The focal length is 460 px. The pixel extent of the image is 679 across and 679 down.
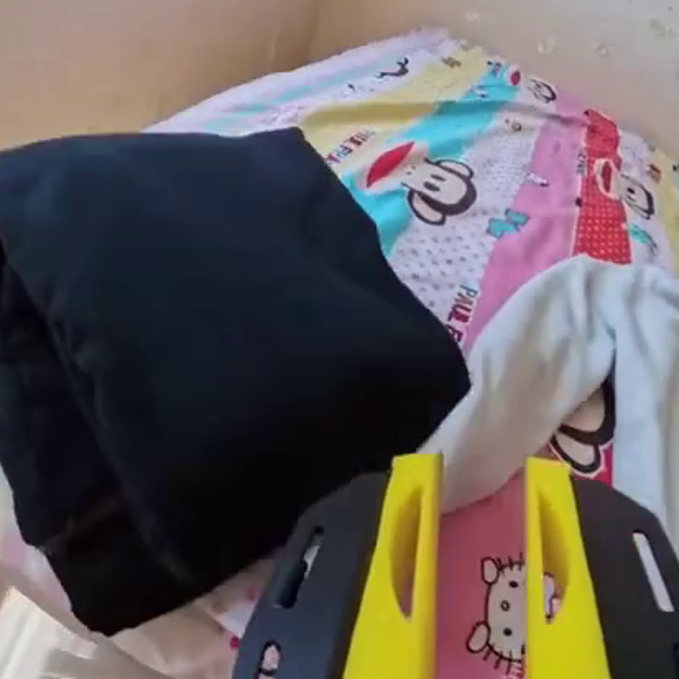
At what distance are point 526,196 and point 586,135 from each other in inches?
28.73

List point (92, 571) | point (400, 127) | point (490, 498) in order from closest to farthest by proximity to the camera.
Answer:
point (92, 571) < point (490, 498) < point (400, 127)

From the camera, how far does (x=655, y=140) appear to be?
63.62 inches

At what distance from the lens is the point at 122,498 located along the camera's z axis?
313 millimetres

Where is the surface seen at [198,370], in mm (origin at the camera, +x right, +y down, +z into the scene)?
(-97, 18, 320)

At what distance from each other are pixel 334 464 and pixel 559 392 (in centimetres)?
39.3

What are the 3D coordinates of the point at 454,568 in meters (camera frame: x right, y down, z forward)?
(0.106, 0.221, 0.403)

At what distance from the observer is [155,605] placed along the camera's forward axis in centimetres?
32.2

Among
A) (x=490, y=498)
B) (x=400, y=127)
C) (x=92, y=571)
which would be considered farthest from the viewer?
(x=400, y=127)

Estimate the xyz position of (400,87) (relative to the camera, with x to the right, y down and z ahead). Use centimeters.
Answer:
(11.9, -68.1, 119.4)

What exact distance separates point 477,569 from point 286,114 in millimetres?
911

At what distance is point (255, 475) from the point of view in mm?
320

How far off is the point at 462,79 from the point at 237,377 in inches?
57.23

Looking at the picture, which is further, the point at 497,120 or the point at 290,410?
the point at 497,120

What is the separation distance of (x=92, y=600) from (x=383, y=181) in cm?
77.4

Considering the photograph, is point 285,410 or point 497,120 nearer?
point 285,410

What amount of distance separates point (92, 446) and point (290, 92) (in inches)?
37.68

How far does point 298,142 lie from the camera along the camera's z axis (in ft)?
1.698

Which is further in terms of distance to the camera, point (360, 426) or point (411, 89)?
point (411, 89)

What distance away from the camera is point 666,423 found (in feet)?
1.896

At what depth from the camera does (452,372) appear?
34.5 centimetres

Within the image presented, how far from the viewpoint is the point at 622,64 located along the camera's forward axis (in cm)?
152.3

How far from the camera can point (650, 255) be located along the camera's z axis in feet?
3.141
